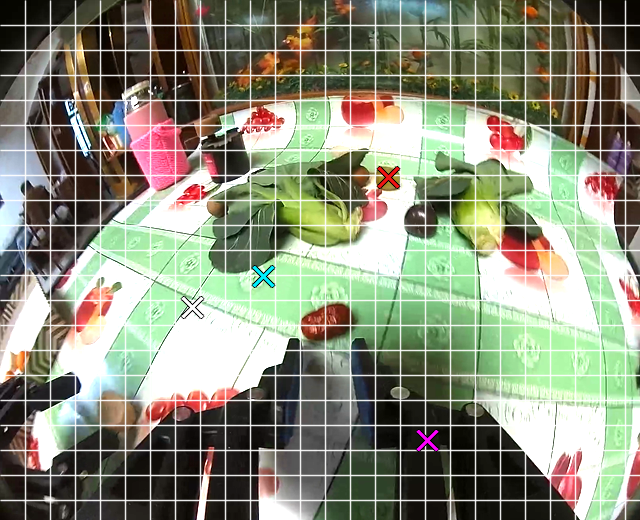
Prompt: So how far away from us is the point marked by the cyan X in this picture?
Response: 17.3 centimetres.

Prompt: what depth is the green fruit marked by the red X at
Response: 22.6 centimetres.

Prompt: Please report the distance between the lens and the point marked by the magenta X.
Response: 4.9 centimetres.

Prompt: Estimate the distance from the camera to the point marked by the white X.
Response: 16.1 centimetres.

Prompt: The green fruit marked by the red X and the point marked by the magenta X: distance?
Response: 22.2 centimetres.

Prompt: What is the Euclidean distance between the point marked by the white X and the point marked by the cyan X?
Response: 5.9 centimetres.

